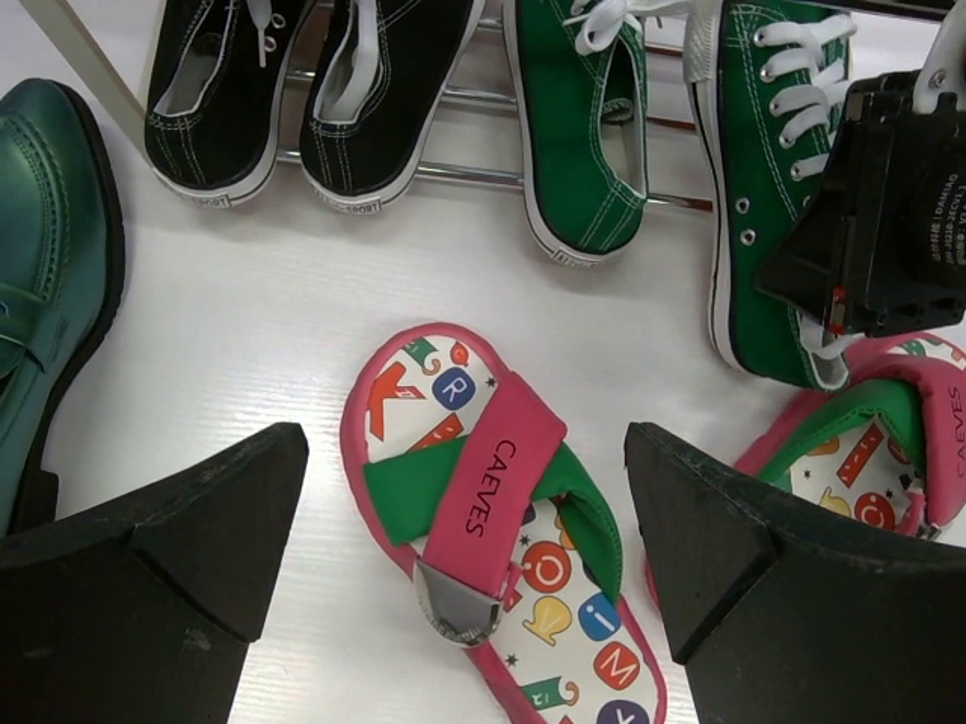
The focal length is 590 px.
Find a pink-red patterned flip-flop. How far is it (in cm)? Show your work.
Location: (474, 493)
Edge pixels: (415, 589), (598, 492)
Apparent span = √((598 − 415)² + (589 − 492)²) = 207 px
Physical span ≈ 10.0 cm
Depth = focal length × physical span / apparent span = 590 × 10.0 / 207 = 28.5 cm
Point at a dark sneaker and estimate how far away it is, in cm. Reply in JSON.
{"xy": [222, 49], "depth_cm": 28.6}
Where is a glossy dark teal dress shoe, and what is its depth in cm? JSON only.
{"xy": [62, 230], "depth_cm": 30.4}
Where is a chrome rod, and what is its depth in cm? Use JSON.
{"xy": [430, 172], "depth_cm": 39.0}
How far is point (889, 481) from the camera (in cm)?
35.1
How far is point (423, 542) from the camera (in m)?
0.305
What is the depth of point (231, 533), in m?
0.109
